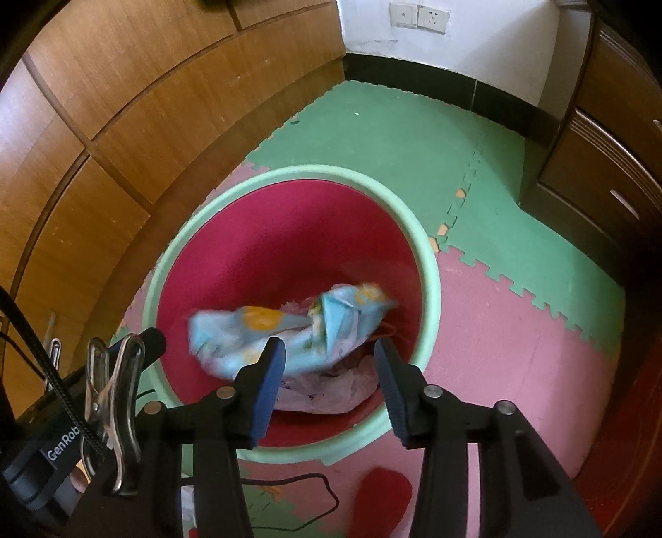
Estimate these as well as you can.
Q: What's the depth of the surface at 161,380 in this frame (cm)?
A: around 15.7 centimetres
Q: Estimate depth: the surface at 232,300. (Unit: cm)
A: around 30.8 centimetres
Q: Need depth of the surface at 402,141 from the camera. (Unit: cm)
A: around 56.3 centimetres
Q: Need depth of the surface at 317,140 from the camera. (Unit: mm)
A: around 609 millimetres
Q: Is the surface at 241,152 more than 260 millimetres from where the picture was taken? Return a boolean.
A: true
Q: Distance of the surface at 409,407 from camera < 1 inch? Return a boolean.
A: false
